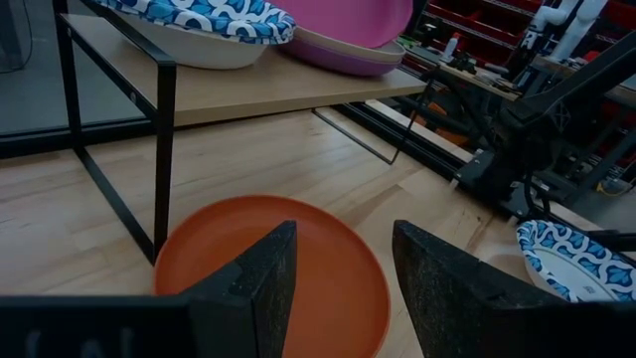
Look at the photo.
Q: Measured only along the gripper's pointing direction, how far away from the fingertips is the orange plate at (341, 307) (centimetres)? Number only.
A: 13.6
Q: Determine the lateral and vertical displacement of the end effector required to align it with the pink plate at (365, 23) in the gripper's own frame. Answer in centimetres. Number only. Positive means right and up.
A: [5.3, 11.3]
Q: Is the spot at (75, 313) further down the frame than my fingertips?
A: yes
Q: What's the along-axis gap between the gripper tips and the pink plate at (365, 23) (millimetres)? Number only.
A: 418
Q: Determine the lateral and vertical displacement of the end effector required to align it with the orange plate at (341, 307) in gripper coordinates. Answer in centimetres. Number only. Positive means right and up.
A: [0.8, -14.9]
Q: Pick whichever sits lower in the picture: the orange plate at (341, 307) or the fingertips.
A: the orange plate at (341, 307)
